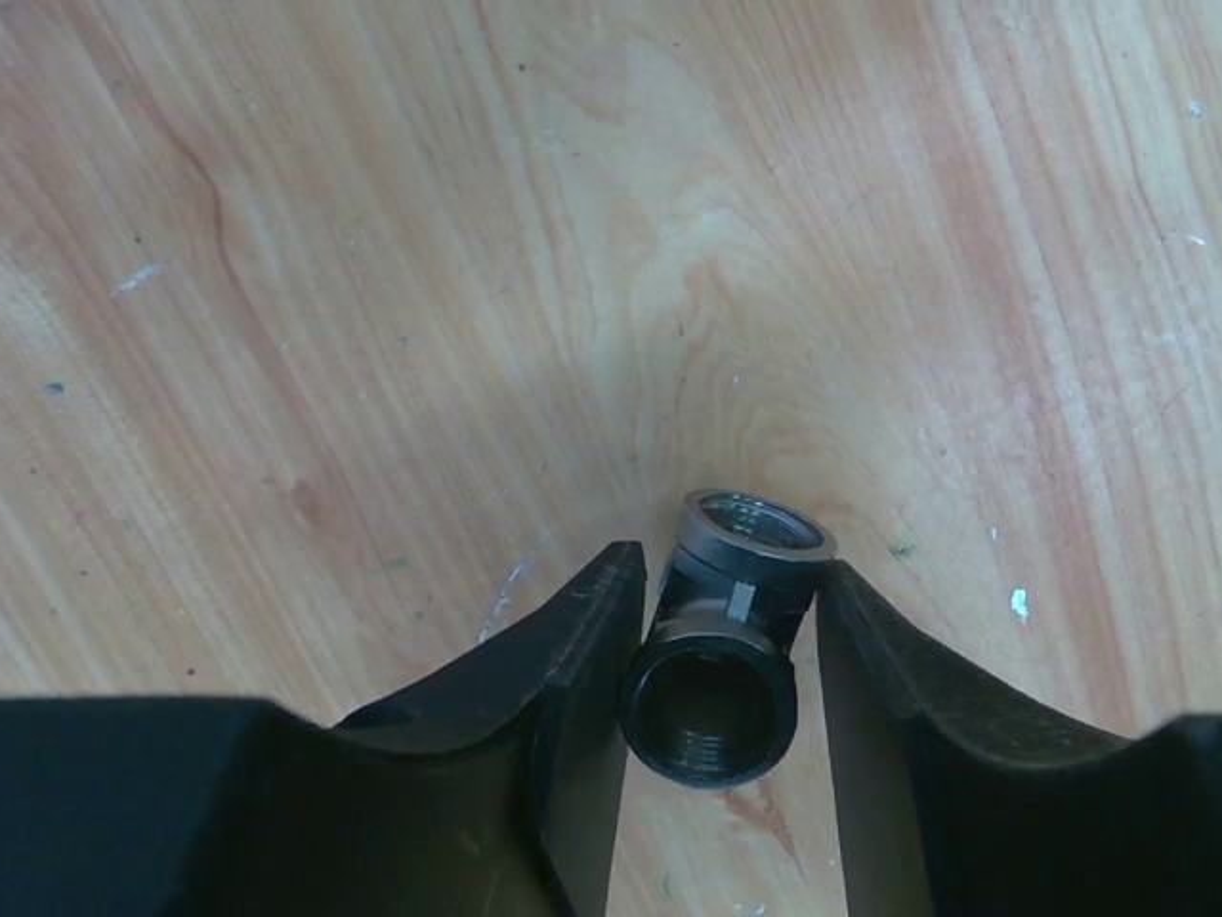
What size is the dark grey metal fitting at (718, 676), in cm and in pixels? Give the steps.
Actual size ≈ 5.1 cm
Endpoints: (687, 785), (768, 502)
Size in pixels = √((768 − 687)² + (785 − 502)²) = 294 px
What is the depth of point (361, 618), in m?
0.168
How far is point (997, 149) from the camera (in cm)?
13.8
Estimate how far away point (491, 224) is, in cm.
14.6
